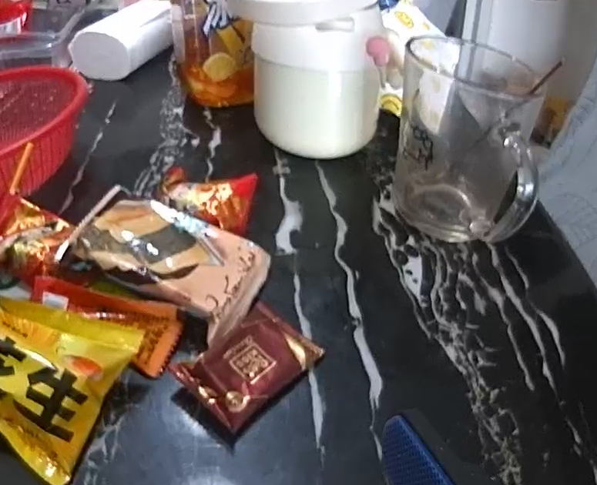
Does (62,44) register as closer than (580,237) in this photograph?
Yes

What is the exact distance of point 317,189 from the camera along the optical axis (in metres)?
0.328

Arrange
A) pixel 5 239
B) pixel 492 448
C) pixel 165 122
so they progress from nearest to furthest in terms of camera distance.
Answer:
pixel 492 448, pixel 5 239, pixel 165 122

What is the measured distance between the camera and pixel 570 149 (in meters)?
0.559

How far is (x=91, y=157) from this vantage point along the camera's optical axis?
0.348 m

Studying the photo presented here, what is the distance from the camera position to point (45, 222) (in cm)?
24.3

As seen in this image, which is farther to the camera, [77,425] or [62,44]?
[62,44]

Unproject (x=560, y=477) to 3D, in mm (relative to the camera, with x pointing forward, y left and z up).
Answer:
(182, -132, -105)

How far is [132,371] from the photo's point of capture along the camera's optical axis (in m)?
0.208

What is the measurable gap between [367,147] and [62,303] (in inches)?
10.39

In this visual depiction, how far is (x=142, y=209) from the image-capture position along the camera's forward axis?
0.815ft

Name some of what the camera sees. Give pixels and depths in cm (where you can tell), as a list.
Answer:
- brown sachet [248,364]: 20.5 cm
- white pot [313,56]: 28.8 cm
- glass mug [460,148]
- yellow pack [44,387]: 16.4 cm

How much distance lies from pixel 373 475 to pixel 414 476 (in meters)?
0.099

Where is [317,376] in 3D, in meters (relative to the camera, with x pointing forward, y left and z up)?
(0.216, -0.010, -0.062)

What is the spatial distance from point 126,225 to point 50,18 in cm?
42.1

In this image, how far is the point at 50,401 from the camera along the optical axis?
6.39 inches

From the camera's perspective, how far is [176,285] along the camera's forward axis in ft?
0.711

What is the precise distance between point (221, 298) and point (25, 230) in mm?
121
